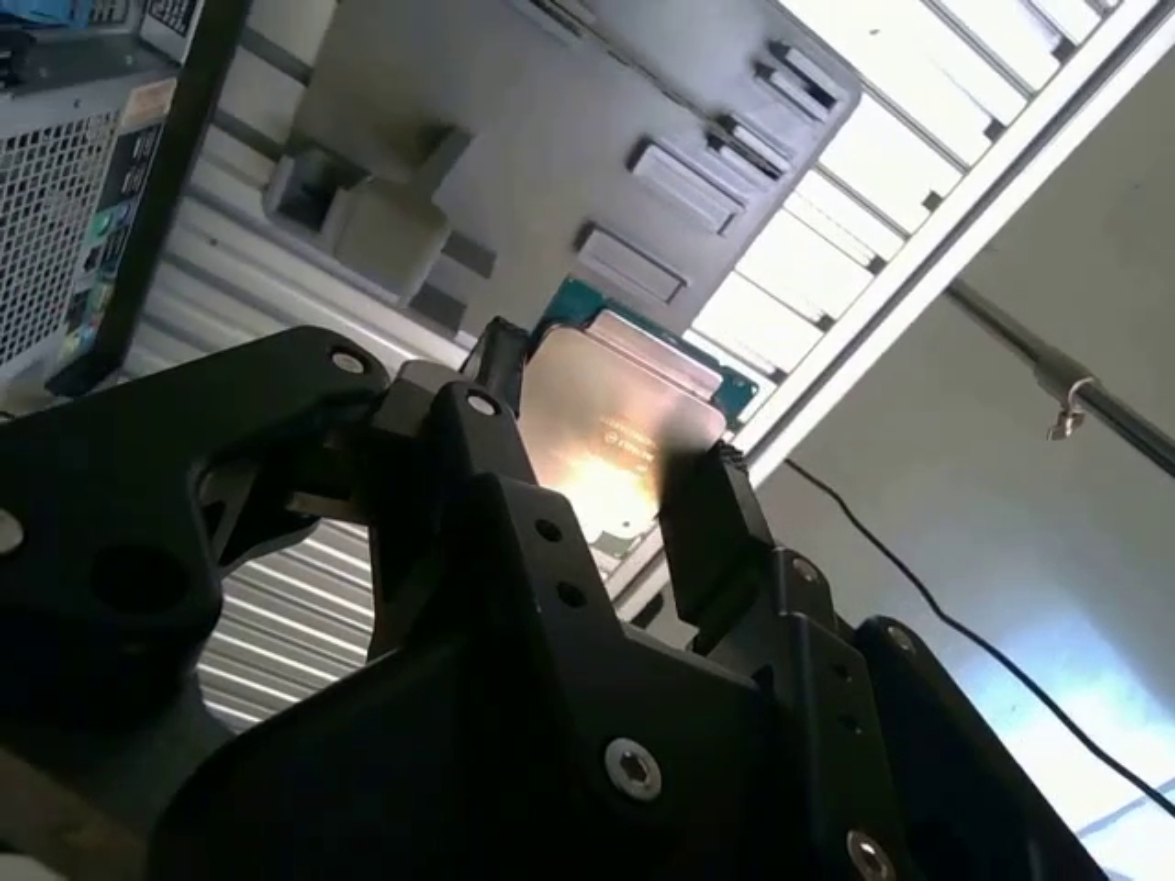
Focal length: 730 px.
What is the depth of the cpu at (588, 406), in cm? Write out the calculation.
Real span ≈ 3.1 cm
Edges: (527, 359), (655, 458)
Apparent span = sqrt((655 - 527)^2 + (458 - 359)^2) = 162 px
Distance from the camera = focal length * real span / apparent span = 730 * 3.1 / 162 = 14.0 cm
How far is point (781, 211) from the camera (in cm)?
36.9
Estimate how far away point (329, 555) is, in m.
0.485
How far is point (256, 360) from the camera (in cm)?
9.4
